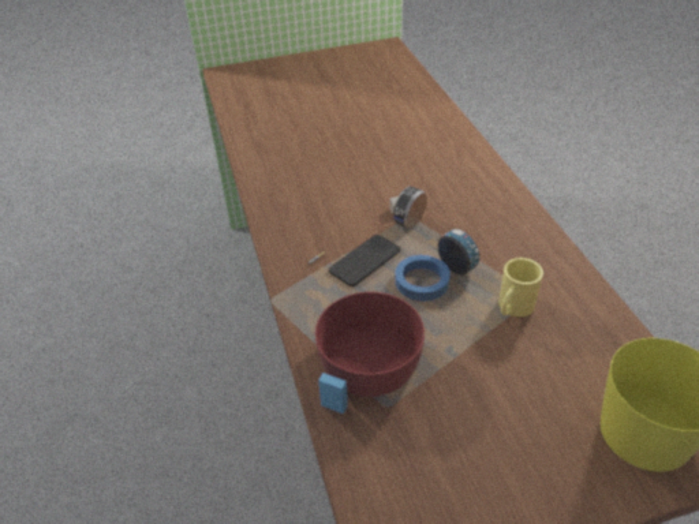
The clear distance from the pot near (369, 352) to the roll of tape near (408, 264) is 0.076 meters.
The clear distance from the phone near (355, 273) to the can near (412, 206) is 0.040 meters.
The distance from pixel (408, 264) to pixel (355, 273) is 0.105 meters.
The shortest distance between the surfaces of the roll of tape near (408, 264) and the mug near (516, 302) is 0.097 meters.
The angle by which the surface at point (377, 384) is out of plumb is 8°.
